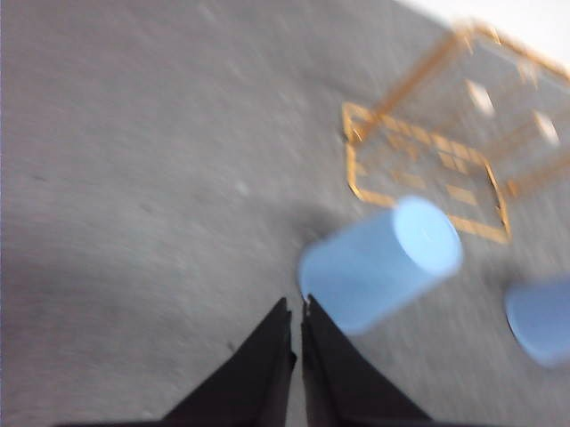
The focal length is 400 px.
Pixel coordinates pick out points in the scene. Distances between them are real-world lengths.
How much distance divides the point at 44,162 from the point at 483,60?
2.348ft

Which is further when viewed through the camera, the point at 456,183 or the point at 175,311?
the point at 456,183

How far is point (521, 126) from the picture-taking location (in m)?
0.668

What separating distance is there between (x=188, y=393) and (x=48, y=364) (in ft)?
0.277

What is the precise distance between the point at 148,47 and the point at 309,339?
37.8 centimetres

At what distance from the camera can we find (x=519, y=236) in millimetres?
516

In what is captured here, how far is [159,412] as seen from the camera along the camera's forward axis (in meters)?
0.252

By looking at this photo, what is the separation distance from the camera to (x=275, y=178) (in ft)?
1.259

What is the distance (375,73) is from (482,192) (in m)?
0.212

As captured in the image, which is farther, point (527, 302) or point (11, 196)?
point (527, 302)

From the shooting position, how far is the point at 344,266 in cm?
30.0

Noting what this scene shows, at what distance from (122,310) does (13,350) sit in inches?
2.42

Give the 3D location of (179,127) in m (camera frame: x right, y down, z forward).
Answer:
(-0.105, -0.076, 0.362)

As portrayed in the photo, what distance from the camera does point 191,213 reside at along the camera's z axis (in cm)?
32.7

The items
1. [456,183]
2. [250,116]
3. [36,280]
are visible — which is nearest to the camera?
[36,280]

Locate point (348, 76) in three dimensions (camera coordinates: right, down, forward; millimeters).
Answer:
(66, -174, 518)

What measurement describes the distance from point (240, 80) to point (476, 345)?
35.7 cm

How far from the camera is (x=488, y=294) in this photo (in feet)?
1.433

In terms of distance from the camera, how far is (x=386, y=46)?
0.600 metres

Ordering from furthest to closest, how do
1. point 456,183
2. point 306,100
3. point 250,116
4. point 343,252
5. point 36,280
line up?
point 456,183
point 306,100
point 250,116
point 343,252
point 36,280

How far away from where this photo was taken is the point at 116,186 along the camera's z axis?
1.017ft

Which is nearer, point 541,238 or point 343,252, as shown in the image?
point 343,252

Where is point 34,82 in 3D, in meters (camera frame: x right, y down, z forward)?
(-0.207, -0.104, 0.321)
